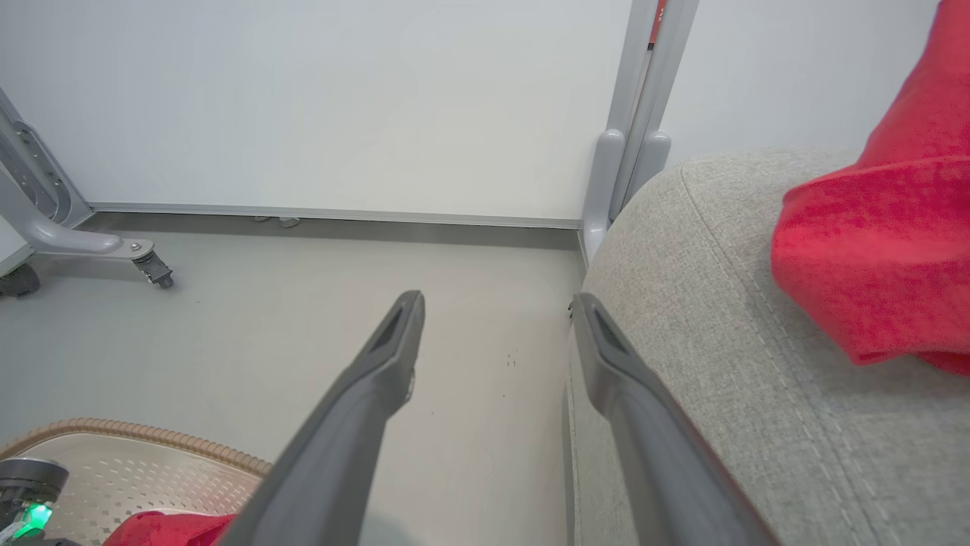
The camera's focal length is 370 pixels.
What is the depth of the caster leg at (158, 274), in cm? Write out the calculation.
True size: about 6.1 cm
Edge pixels: (143, 257), (170, 287)
Size in pixels = sqrt((170 - 143)^2 + (287 - 257)^2) = 40 px
Distance = focal length * true size / size in pixels = 370 * 6.1 / 40 = 56.4 cm
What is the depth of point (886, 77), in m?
0.462
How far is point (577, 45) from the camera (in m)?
0.471
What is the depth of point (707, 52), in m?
0.466
